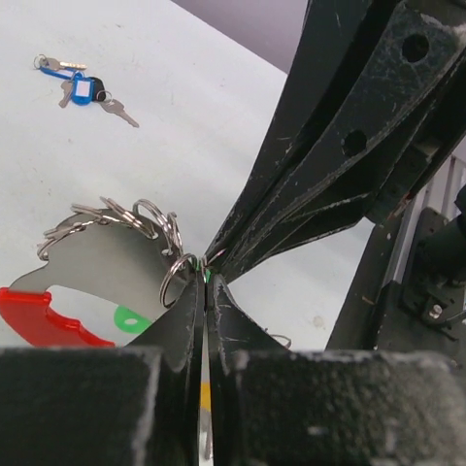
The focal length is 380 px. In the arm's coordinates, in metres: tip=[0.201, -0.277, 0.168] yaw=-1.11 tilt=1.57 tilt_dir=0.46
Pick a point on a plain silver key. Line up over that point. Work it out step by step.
Plain silver key: at (113, 106)
Spot straight below the gripper: (140, 399)
Error right in the image ≈ -0.070 m
Error up in the image ≈ 0.323 m
Image right, in the arm's axes = (cos(yaw), sin(yaw)) = (cos(-1.11), sin(-1.11)) = (0.445, -0.896)
Image up, in the arm's axes = (-sin(yaw), cos(yaw)) = (0.896, 0.445)
Move = error right × image right + error up × image up = -0.070 × (0.445, -0.896) + 0.323 × (0.896, 0.445) = (0.258, 0.206) m
New position = tip + move = (0.201, -0.277) + (0.258, 0.206) = (0.459, -0.071) m
Distance to move = √(0.258² + 0.206²) = 0.330 m
Lined up before the move (within 0.02 m)? 0.330 ≥ 0.02, so no
